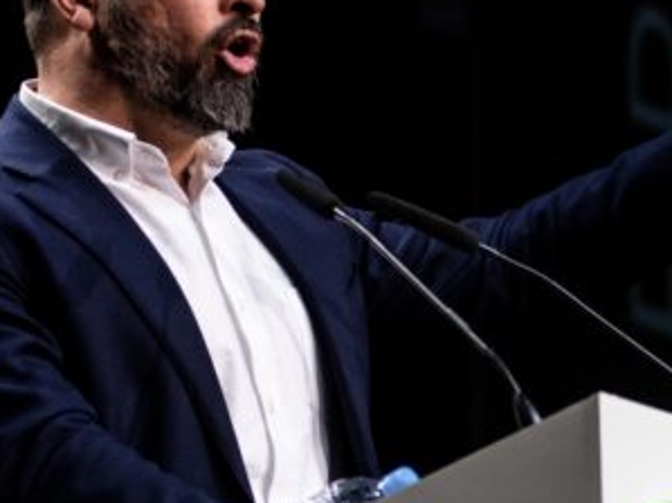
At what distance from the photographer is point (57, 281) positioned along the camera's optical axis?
4.28 m

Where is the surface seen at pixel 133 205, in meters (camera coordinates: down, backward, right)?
(-0.05, -4.63, -0.20)

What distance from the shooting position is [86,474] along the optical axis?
3822mm

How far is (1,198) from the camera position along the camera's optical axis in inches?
172

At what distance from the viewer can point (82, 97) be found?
4837mm

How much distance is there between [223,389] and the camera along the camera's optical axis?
4392mm

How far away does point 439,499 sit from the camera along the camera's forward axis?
3034mm

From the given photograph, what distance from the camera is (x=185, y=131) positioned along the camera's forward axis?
4788mm

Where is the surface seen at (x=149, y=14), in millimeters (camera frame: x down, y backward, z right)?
(-245, -4785, -193)

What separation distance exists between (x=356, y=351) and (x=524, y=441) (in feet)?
5.78

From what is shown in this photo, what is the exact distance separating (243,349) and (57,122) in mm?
363

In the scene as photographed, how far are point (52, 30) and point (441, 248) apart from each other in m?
0.52

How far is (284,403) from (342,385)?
0.39 feet

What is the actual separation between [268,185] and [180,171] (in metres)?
0.18

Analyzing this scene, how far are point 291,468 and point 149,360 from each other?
0.22m

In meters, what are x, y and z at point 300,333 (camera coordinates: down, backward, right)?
(0.08, -4.63, -0.04)

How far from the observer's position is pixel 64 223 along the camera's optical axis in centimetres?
437

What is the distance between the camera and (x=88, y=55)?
4.85 meters
